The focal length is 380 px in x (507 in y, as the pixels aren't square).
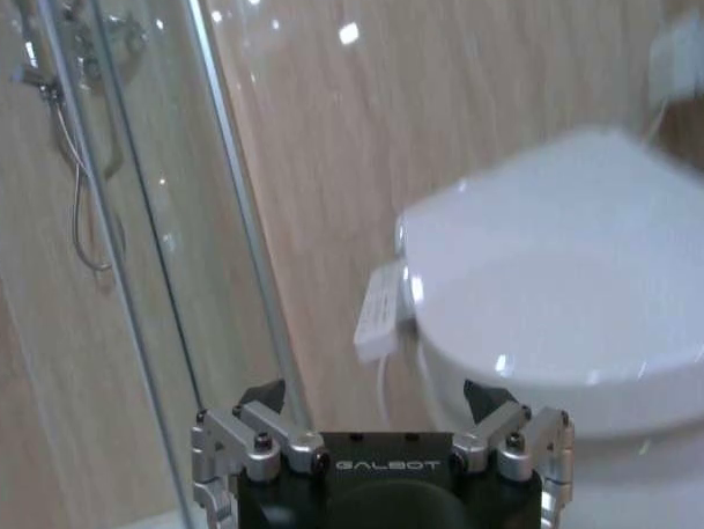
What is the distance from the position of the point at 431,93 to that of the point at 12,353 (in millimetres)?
1339

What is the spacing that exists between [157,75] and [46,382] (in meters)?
0.78

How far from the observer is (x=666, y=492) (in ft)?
0.98

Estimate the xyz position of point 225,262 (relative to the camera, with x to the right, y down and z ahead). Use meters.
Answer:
(-0.330, -0.005, 0.988)

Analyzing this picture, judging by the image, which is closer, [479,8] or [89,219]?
[479,8]

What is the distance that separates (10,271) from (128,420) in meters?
0.50

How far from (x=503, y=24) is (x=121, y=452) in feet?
4.44

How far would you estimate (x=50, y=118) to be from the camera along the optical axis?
108.1cm

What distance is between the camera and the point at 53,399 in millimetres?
1133

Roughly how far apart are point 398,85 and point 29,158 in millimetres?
1076

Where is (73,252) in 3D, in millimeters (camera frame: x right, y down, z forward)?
(-812, -25, 1096)

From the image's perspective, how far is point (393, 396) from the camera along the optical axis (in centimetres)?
96.0

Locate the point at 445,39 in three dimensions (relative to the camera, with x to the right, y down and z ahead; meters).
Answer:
(0.226, -0.405, 0.897)

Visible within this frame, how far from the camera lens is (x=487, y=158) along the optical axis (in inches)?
35.33

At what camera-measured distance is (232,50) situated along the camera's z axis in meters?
0.98

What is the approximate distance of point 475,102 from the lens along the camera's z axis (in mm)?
894

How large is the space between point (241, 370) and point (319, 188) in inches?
16.21

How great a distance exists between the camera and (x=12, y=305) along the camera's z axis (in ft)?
3.74

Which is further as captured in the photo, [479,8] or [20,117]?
[20,117]

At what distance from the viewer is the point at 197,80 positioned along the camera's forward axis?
97.2 cm
